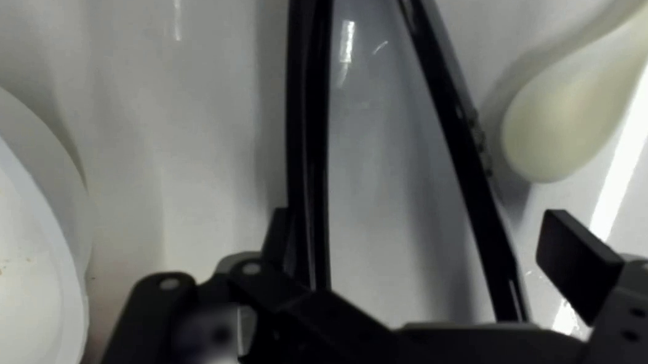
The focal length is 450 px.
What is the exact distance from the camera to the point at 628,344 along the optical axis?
0.080 metres

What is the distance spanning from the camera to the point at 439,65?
0.484ft

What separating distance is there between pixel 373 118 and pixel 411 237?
0.166ft

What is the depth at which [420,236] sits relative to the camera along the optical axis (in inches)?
6.98

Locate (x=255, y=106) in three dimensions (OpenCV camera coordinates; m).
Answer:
(-0.025, -0.027, 0.164)

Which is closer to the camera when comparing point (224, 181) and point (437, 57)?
point (437, 57)

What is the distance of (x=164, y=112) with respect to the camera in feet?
0.552

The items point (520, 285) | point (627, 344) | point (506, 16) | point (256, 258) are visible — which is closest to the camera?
point (627, 344)

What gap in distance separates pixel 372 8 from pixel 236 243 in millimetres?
105

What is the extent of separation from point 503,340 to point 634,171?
106mm

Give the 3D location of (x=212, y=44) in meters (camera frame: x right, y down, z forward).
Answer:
(-0.039, -0.047, 0.157)

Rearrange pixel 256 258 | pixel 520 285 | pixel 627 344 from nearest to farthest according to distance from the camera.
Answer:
pixel 627 344
pixel 256 258
pixel 520 285

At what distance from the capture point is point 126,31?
0.158m

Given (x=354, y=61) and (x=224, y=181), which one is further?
(x=224, y=181)

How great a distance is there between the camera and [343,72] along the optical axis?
15.6 centimetres

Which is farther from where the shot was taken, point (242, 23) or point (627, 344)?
point (242, 23)

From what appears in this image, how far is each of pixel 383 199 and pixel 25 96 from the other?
0.459 ft

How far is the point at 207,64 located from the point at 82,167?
0.223ft

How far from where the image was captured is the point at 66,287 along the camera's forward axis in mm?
135

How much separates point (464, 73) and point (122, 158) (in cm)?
13.1

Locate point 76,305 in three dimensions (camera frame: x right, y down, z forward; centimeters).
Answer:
(-7.4, 3.7, 13.7)

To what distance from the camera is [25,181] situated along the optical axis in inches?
4.81

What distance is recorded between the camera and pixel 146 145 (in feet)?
0.571
